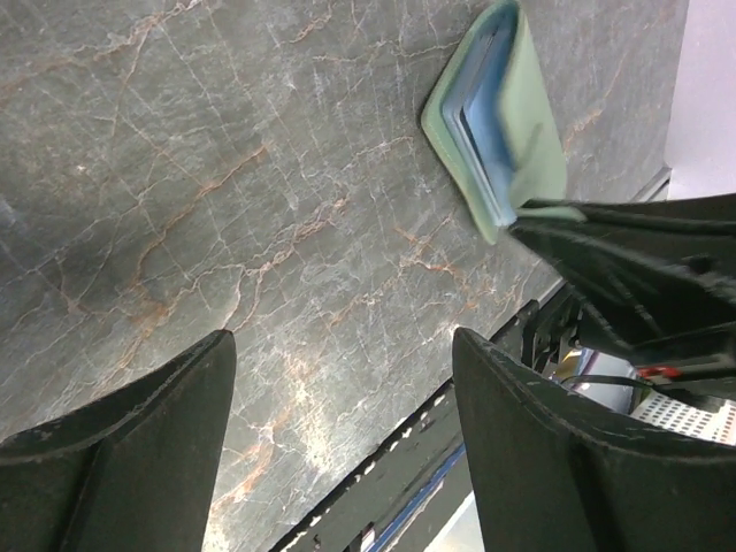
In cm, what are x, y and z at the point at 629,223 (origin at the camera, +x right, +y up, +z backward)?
(10.7, 2.1, -20.7)

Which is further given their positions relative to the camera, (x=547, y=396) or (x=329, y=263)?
(x=329, y=263)

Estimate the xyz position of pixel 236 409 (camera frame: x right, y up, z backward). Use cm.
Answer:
(-5.1, -5.2, -18.9)

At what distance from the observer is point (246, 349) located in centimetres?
18.6

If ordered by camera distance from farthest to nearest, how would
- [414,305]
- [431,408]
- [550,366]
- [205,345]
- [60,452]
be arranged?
[550,366], [431,408], [414,305], [205,345], [60,452]

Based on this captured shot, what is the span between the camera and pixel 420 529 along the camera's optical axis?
331 millimetres

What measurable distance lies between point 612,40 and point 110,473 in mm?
444

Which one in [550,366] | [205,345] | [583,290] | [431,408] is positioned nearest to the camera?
[205,345]

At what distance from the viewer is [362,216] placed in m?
0.218

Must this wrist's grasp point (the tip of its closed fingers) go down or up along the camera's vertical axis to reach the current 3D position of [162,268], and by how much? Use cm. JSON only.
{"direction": "up", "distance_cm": 2.1}

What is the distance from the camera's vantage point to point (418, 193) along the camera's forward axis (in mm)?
245

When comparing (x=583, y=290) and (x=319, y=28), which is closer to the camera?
(x=319, y=28)

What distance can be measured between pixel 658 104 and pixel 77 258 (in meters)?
0.580

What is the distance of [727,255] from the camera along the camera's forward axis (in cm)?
17.8

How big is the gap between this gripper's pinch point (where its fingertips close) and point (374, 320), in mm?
93

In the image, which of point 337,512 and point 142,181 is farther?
point 337,512

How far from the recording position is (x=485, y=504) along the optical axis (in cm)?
11.3

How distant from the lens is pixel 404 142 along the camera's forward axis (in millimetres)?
227

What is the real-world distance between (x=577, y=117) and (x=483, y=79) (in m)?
0.151

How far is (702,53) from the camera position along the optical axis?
1.855 feet

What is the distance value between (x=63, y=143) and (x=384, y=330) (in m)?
0.165

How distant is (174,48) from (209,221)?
0.052m

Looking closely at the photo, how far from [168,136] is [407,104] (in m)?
0.115

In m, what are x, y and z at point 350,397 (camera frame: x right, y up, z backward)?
(-0.009, -0.059, -0.243)

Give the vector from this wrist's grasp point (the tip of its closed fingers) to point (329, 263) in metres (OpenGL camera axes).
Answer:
(-0.008, 0.024, -0.060)

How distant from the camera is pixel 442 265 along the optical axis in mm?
277

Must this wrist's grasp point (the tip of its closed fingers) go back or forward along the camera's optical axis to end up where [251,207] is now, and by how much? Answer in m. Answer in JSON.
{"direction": "forward", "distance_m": 0.023}
